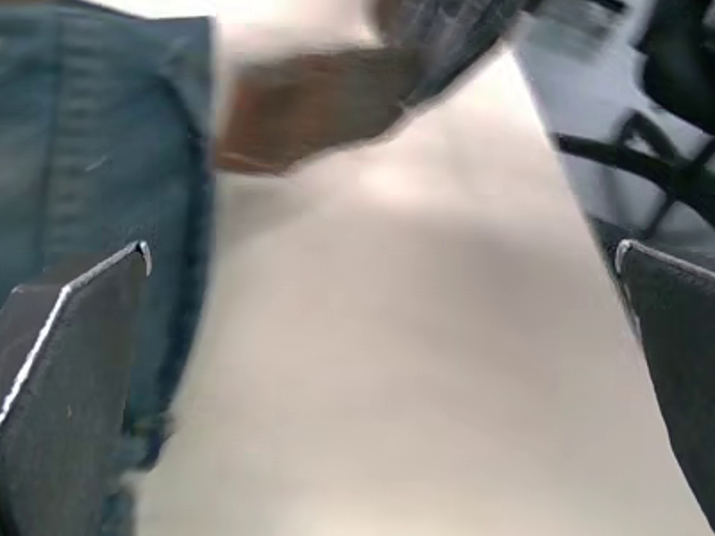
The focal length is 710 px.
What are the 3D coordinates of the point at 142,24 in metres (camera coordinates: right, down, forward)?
(-0.081, -0.092, 0.256)

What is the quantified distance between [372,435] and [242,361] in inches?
1.63

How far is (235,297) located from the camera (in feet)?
0.699

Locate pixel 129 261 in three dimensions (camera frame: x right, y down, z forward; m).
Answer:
(-0.031, -0.001, 0.094)

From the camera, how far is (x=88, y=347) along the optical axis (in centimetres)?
7.8

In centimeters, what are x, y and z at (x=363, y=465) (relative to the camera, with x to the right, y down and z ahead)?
(0.1, 5.2, 19.0)

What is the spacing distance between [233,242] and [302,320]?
36 mm

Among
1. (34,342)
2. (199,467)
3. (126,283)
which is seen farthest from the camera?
(199,467)

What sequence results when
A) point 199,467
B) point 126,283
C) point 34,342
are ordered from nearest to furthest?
point 34,342 < point 126,283 < point 199,467

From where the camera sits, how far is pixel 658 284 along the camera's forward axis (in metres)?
0.095

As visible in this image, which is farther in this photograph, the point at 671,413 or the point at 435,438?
the point at 435,438

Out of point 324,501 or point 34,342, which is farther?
point 324,501

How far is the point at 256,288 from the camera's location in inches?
8.55

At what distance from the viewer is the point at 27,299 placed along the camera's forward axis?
0.074 meters

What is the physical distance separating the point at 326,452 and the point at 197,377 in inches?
1.57

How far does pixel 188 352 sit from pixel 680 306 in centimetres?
12.9

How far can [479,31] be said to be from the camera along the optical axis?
209mm

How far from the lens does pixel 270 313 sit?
0.213 metres

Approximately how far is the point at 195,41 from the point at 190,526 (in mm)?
179

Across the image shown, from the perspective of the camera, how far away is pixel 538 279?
255 mm

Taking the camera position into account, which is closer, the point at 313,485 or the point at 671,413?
the point at 671,413

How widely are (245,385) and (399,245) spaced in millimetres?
79

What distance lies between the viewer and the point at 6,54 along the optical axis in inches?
8.91
